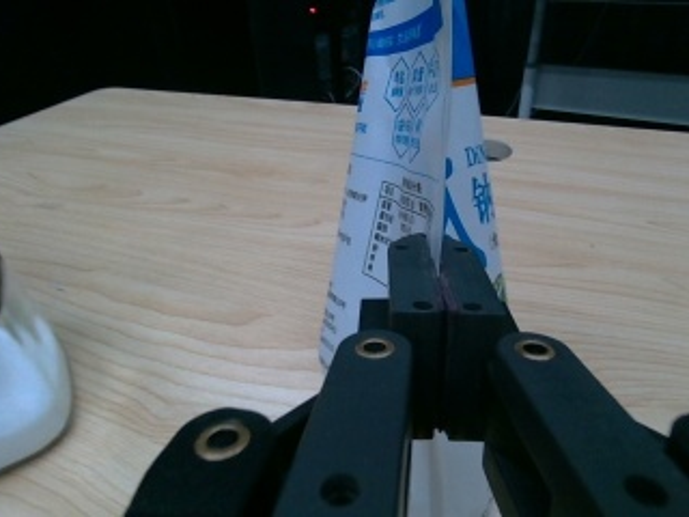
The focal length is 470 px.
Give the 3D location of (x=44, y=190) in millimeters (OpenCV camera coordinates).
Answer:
(-259, -59, 430)

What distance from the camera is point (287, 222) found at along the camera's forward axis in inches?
13.55

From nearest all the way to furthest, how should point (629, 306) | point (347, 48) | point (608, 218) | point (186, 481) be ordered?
point (186, 481) → point (629, 306) → point (608, 218) → point (347, 48)

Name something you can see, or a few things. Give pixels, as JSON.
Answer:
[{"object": "pouch", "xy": [408, 130]}]

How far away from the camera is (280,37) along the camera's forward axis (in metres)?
1.465

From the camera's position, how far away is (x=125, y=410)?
0.225 metres

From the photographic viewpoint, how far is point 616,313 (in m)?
0.236

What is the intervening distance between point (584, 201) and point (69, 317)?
34.3 cm

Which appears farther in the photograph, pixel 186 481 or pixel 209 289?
pixel 209 289

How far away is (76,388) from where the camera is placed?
0.240m

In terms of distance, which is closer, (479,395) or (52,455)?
(479,395)

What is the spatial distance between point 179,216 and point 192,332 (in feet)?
0.441

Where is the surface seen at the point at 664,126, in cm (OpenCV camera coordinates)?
(98.4, -40.9, 134.6)

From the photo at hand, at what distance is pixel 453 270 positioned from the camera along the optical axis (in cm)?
9.2

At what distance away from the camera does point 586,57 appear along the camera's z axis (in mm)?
1375

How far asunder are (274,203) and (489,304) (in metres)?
0.305

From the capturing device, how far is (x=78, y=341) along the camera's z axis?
0.267 m

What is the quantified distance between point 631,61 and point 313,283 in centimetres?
148.5
